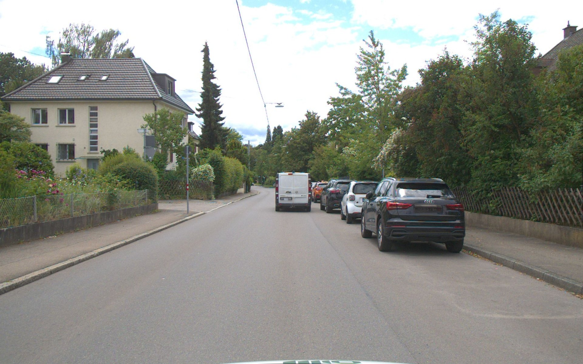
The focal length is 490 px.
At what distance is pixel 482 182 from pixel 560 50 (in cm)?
437

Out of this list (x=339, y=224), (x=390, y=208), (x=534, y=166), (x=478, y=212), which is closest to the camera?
(x=390, y=208)

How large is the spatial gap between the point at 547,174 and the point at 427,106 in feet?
23.5

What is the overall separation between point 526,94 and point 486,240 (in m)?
4.94

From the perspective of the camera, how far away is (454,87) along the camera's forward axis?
1557 centimetres

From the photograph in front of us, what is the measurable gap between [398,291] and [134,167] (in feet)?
57.5

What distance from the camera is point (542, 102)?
1286 cm

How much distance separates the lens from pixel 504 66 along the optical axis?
12940 mm

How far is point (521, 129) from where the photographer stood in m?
14.4

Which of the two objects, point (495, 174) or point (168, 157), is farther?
point (168, 157)

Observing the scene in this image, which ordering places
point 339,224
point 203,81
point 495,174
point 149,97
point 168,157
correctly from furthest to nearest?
1. point 203,81
2. point 149,97
3. point 168,157
4. point 339,224
5. point 495,174

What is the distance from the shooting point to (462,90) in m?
13.7

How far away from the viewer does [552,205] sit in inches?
447

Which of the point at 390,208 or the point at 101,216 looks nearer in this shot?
the point at 390,208

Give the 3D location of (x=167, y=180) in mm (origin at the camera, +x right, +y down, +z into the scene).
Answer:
(-9171, 124, 35001)

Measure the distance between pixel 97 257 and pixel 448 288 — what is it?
6.71 m

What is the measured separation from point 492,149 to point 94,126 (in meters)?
33.0

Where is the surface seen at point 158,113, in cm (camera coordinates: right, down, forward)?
(-1010, -459, 3590)

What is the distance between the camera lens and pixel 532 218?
12.2 meters

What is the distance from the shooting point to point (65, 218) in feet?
42.6

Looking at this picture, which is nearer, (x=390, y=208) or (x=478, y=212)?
(x=390, y=208)

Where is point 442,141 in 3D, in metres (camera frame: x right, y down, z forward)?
(4.80, -1.18, 16.11)

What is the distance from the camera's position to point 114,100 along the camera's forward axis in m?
38.4
